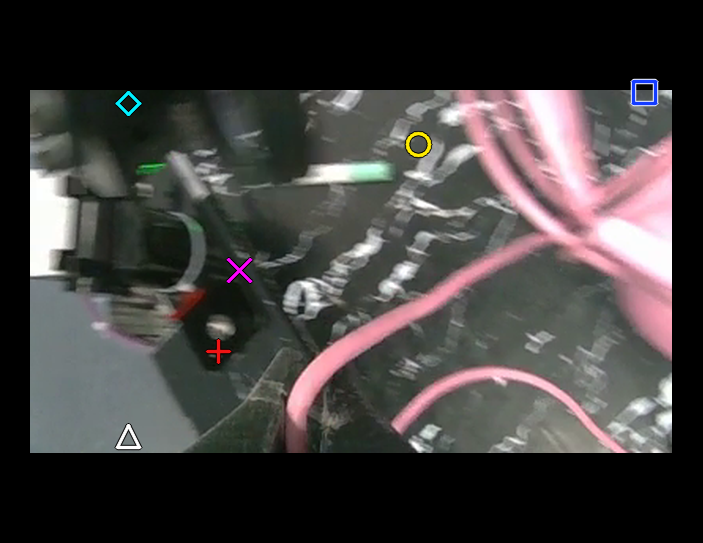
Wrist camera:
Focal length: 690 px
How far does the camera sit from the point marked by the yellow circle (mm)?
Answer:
475mm
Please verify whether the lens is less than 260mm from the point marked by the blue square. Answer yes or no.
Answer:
No
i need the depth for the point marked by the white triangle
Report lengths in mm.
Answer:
581mm
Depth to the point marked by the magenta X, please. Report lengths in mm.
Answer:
538mm
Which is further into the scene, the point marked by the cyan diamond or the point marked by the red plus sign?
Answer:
The point marked by the red plus sign
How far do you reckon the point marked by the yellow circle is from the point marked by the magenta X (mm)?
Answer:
173mm
